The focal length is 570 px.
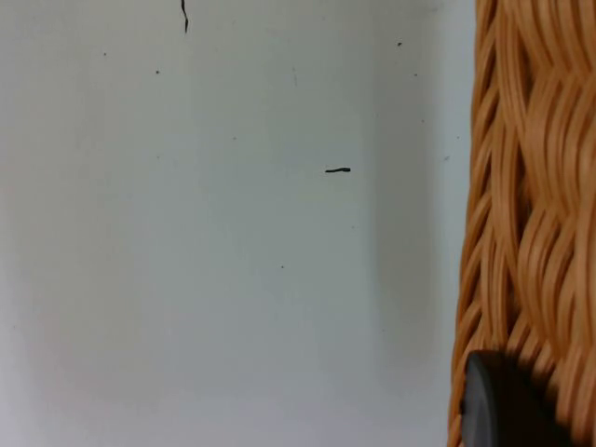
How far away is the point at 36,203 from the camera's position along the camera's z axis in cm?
24.1

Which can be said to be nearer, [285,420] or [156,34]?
[156,34]

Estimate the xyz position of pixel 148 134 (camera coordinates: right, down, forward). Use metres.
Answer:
(-0.068, -0.044, 0.254)

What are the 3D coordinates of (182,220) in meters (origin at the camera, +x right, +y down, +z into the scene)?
(-0.055, -0.006, 0.264)

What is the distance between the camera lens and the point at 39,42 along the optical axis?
0.233 metres

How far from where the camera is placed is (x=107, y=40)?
243 mm

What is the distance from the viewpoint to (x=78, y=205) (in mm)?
247

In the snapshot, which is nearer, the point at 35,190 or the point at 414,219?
the point at 35,190

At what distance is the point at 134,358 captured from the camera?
267mm

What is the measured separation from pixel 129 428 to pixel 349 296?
0.415 feet

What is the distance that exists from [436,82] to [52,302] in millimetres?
222

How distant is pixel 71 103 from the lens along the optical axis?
0.240m

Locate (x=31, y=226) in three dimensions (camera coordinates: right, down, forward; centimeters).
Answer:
(-11.3, -0.3, 24.1)

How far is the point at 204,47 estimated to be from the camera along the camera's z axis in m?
0.254

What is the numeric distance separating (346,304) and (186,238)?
95 millimetres

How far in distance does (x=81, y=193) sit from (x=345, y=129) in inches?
5.02

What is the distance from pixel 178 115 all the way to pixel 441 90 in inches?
5.79

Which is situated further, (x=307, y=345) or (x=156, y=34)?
(x=307, y=345)

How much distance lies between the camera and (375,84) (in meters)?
0.293

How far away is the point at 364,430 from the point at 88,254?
18.1 centimetres

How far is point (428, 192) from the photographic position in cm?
31.9
